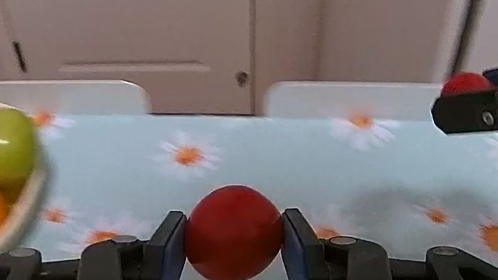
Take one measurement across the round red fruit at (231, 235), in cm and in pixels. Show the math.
True size ≈ 3.0 cm
Endpoints: (206, 277), (259, 193)
Apparent size = √((259 - 206)² + (277 - 193)²) = 99 px
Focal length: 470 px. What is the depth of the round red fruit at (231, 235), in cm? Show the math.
Depth = focal length · true size / apparent size = 470 · 3.0 / 99 = 14.2 cm
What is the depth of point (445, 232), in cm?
31.5
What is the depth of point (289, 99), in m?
0.398
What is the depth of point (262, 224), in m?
0.136
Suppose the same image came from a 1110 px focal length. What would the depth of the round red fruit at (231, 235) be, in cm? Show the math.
Depth = focal length · true size / apparent size = 1110 · 3.0 / 99 = 33.6 cm
